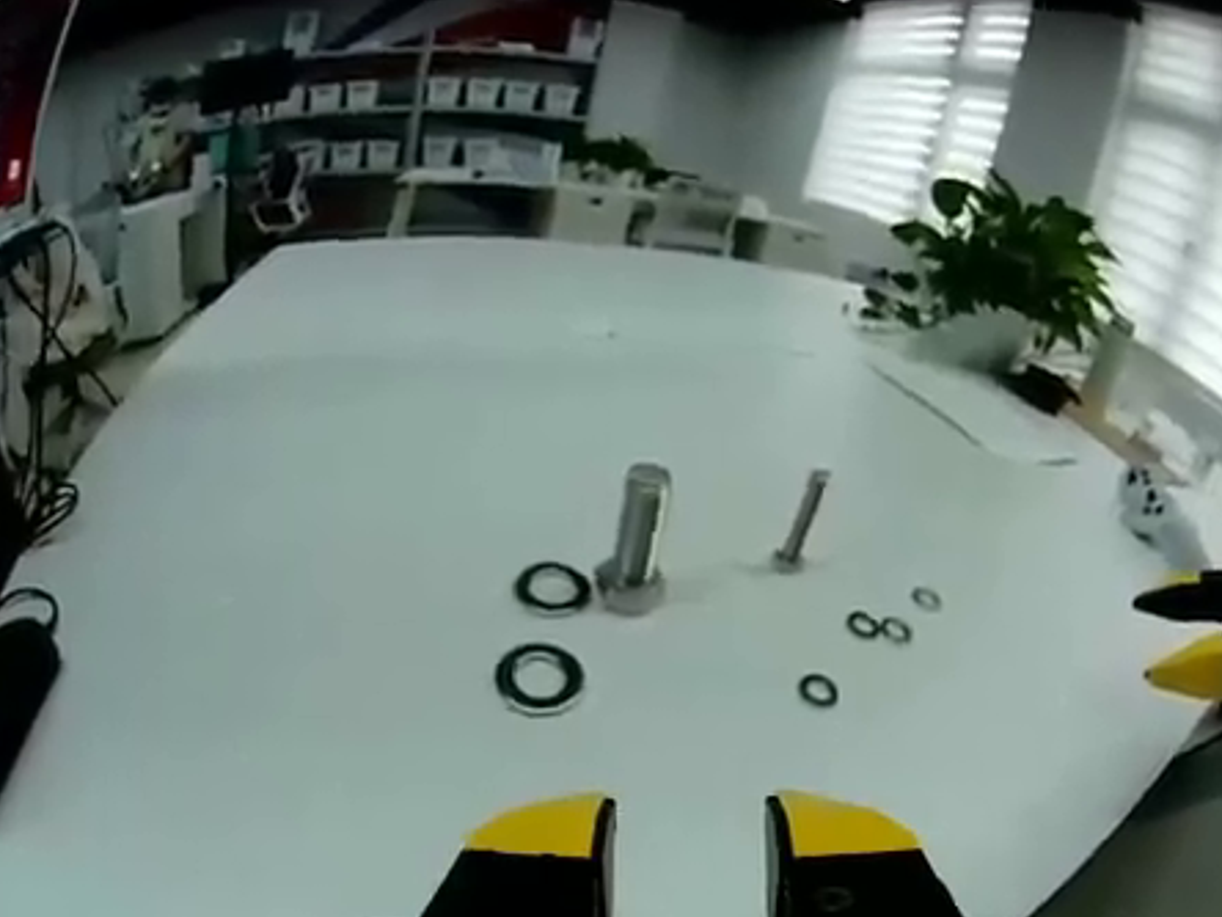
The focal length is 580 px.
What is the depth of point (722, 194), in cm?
285.3
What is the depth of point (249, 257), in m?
2.807
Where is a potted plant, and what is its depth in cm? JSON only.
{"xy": [997, 254], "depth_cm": 77.6}
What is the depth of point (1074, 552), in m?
0.428
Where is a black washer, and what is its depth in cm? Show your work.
Pixel: (527, 654)
Edge pixels: (496, 678), (582, 678)
Apparent size = 582 - 496 = 86 px
Physical size ≈ 3.6 cm
Distance from the camera = focal length · physical size / apparent size = 580 · 3.6 / 86 = 24.3 cm
